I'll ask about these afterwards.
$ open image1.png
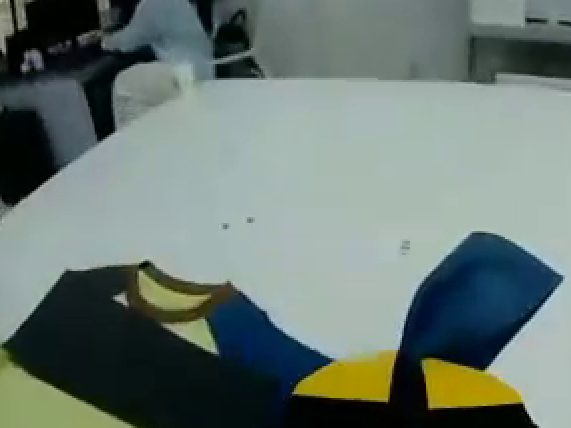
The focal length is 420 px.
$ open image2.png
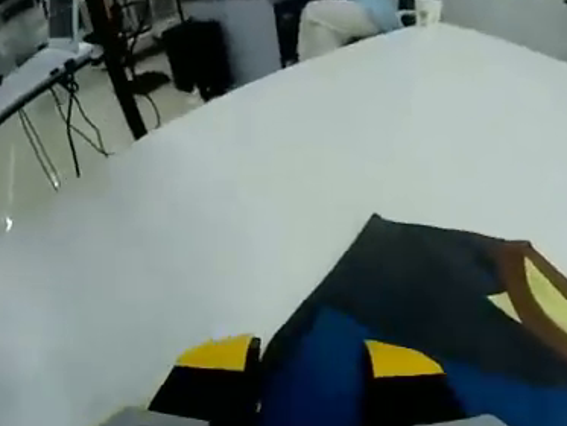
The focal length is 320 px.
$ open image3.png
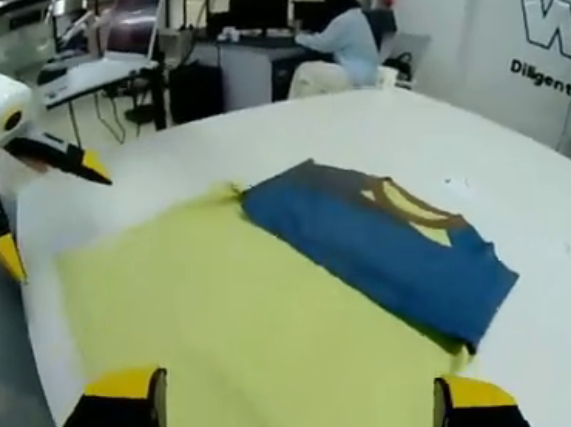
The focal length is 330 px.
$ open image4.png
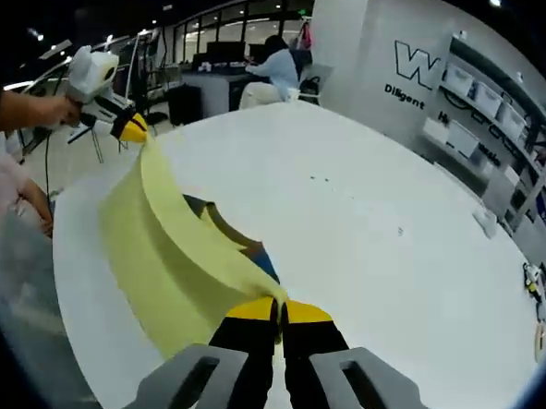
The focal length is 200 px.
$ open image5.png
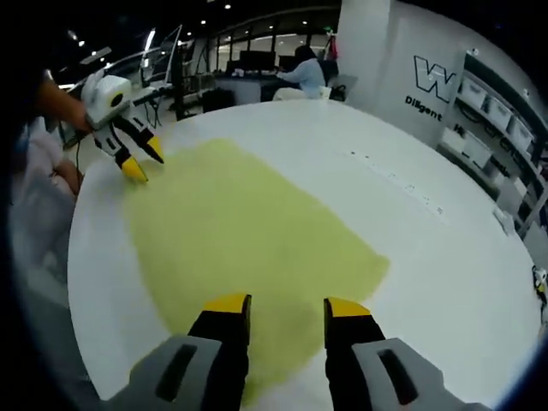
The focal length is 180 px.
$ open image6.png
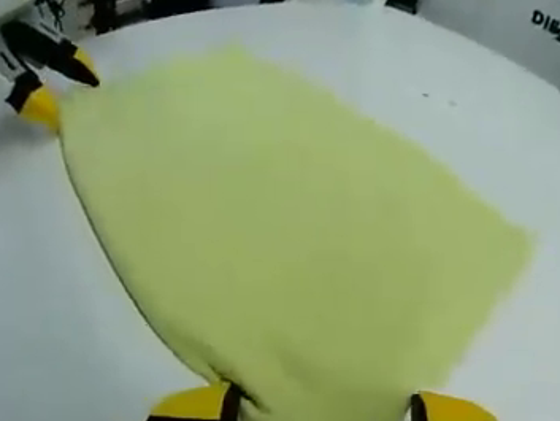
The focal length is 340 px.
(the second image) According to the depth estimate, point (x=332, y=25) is 1534 millimeters from the camera.
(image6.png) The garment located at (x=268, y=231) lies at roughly 173 millimeters from the camera.
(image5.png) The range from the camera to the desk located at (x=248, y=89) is 1764 millimeters.
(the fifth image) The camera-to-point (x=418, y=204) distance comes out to 271 millimeters.
